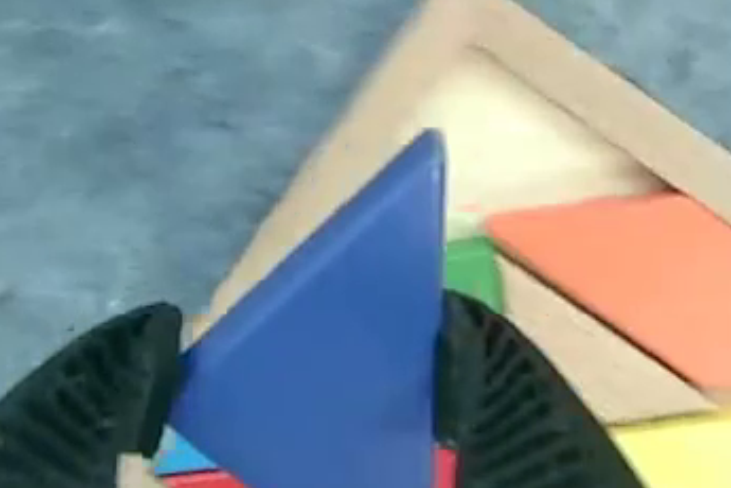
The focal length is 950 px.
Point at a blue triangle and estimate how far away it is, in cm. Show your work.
Location: (308, 387)
Edge pixels: (185, 366), (432, 376)
Span in the image = sqrt((432 - 185)^2 + (376 - 366)^2) = 247 px
True span: about 3.1 cm
Depth = focal length * true span / span in the image = 950 * 3.1 / 247 = 11.9 cm
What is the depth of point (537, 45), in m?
0.164
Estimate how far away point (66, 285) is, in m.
0.190
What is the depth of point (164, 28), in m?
0.179
